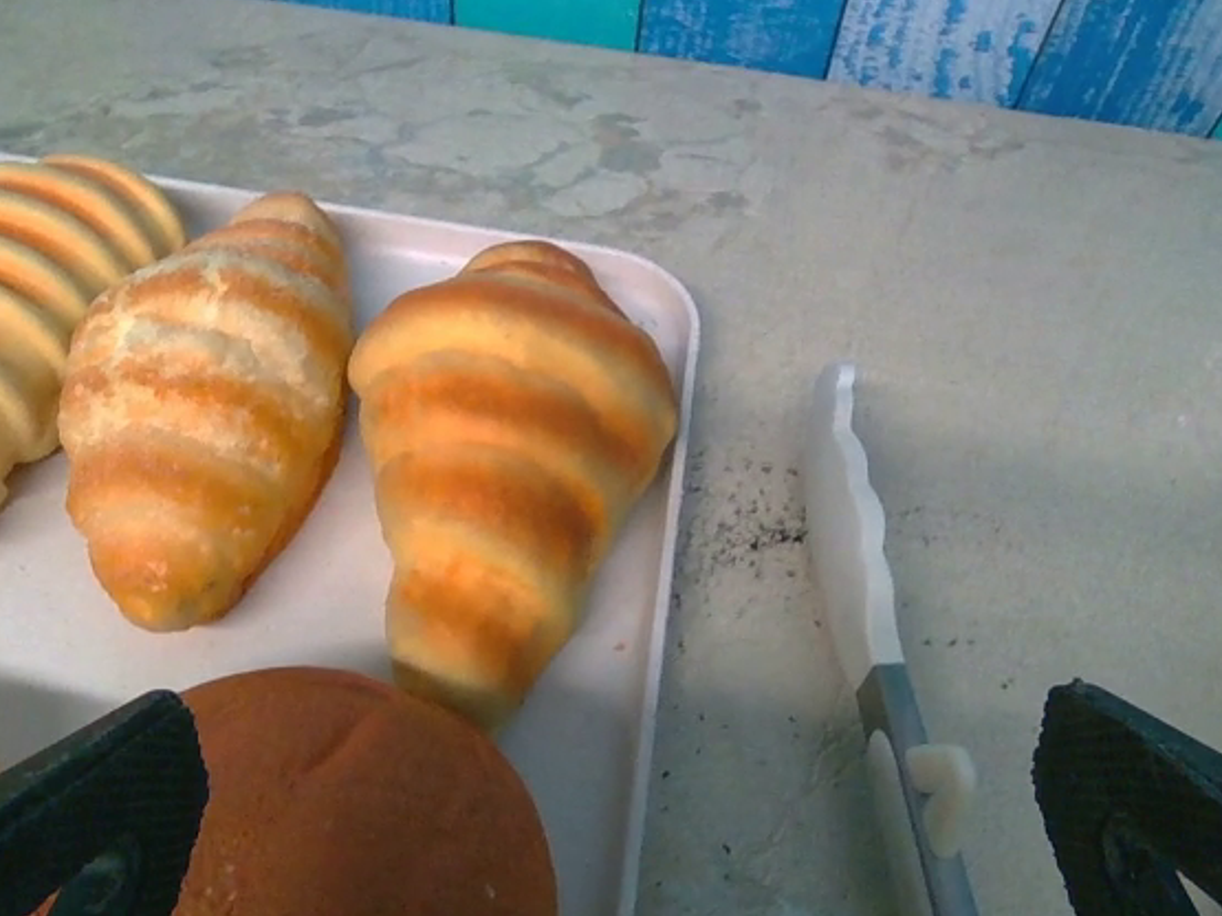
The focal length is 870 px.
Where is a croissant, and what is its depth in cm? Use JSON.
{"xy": [503, 448], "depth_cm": 18.7}
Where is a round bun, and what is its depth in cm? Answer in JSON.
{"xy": [342, 842], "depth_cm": 12.5}
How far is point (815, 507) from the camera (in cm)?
22.1
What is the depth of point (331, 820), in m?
0.13
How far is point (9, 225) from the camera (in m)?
0.23
